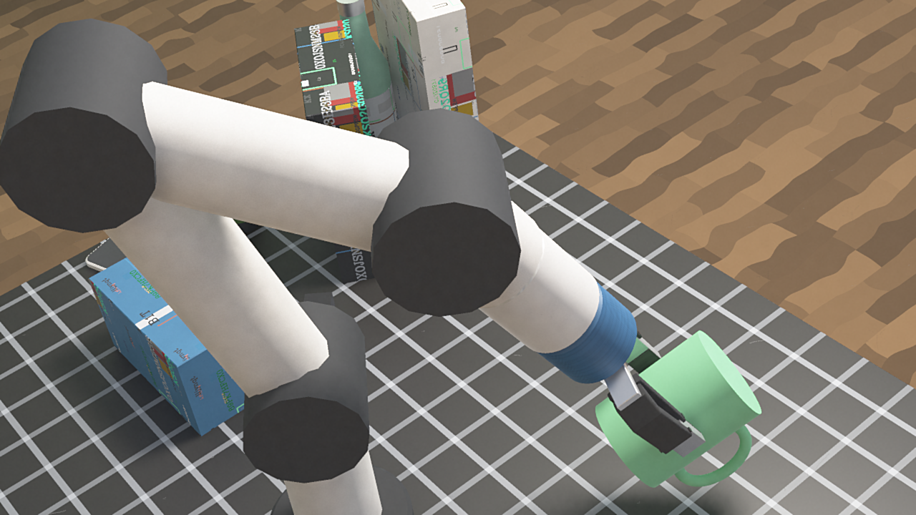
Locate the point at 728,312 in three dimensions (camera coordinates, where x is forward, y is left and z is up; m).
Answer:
(1.334, -0.275, -0.056)

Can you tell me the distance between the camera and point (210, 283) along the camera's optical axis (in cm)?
91.7

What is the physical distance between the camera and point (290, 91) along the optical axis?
10.582 feet

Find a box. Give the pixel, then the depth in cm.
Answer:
(164, 348), 124.0 cm

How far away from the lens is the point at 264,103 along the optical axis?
3.197 meters

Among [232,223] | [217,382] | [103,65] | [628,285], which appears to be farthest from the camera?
[628,285]

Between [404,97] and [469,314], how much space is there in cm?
27.0

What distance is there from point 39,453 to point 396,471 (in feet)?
1.186

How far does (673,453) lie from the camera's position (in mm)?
1069

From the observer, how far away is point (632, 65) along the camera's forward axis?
3148mm

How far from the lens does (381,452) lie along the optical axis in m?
1.244

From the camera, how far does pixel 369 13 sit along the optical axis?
347.0 cm

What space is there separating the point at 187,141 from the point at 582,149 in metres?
2.134

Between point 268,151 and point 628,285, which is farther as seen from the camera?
point 628,285

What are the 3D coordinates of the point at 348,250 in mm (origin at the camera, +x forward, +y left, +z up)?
(1403, 118, 7)

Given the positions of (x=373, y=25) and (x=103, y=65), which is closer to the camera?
(x=103, y=65)

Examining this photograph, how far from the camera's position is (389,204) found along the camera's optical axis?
84.5cm

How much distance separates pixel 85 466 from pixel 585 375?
1.793 ft
